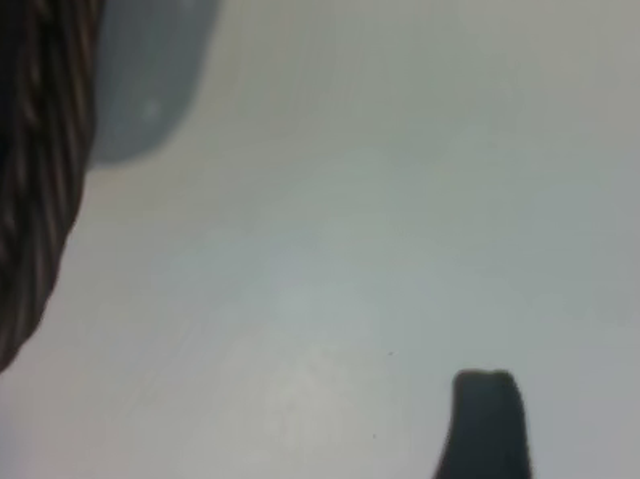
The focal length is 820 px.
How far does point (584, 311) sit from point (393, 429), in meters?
Around 0.063 m.
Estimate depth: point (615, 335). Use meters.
Around 0.226 m.
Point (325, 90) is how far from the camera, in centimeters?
Around 22.7 cm.
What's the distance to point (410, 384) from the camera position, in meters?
Around 0.234 m.
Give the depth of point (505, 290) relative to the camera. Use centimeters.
Around 22.8 cm.
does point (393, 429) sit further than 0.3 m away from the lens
No.
